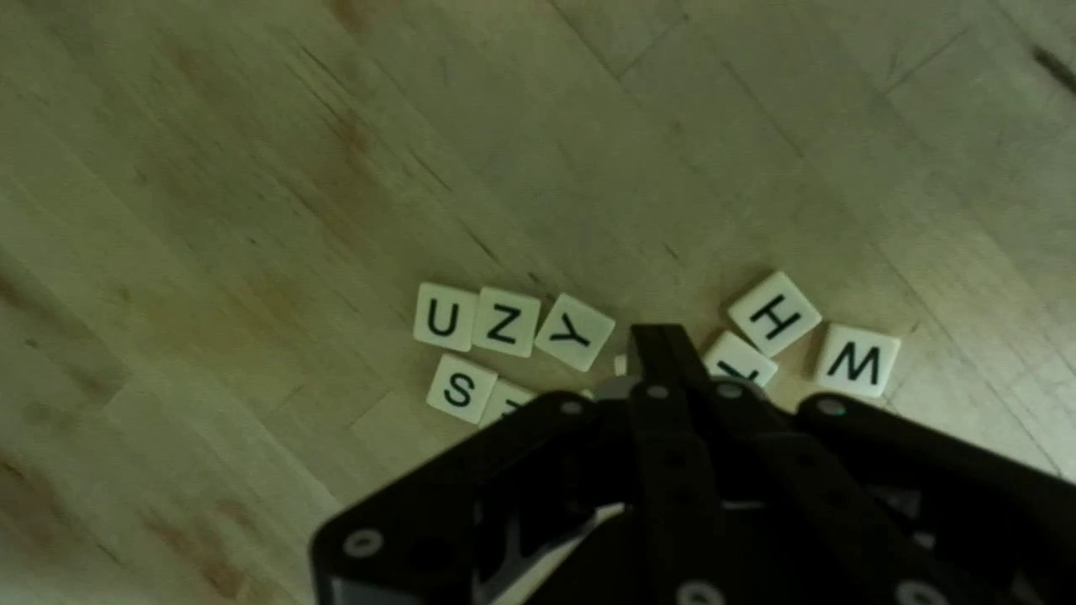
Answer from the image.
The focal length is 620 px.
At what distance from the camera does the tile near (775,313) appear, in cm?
17.4
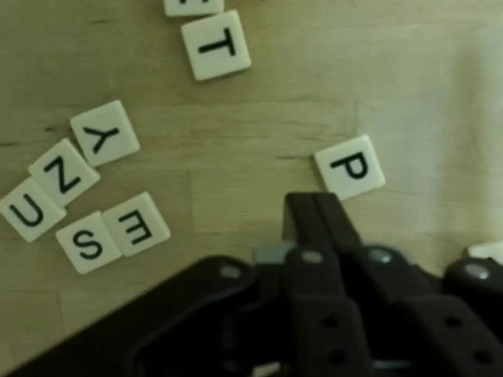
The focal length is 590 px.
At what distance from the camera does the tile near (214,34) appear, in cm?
18.6
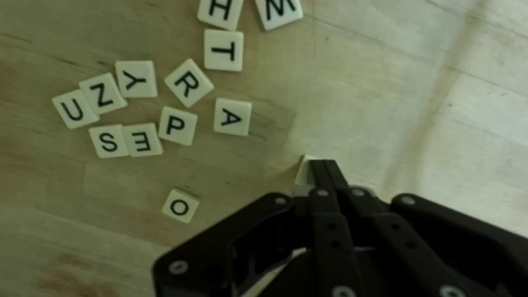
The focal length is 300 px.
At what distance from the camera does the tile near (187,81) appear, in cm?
15.5
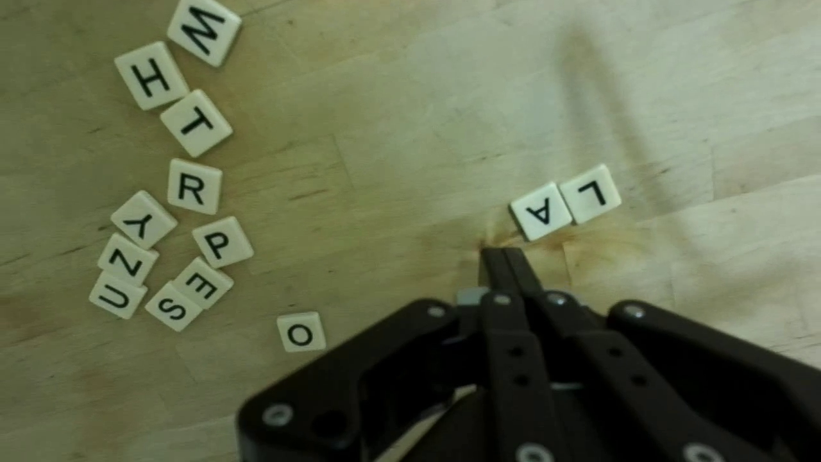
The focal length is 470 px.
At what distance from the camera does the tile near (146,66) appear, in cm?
16.2
